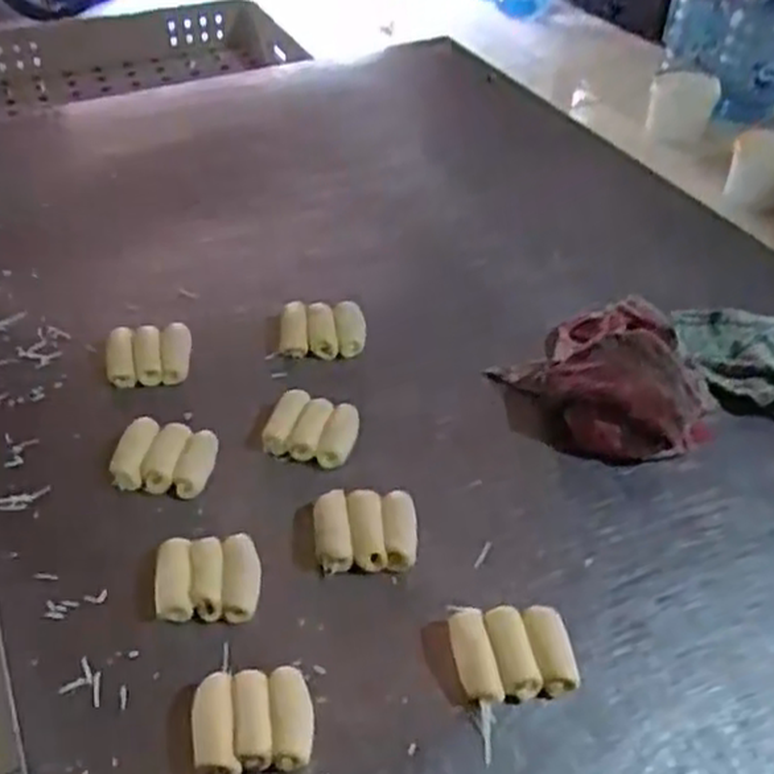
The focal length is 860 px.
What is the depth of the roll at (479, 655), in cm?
58.9
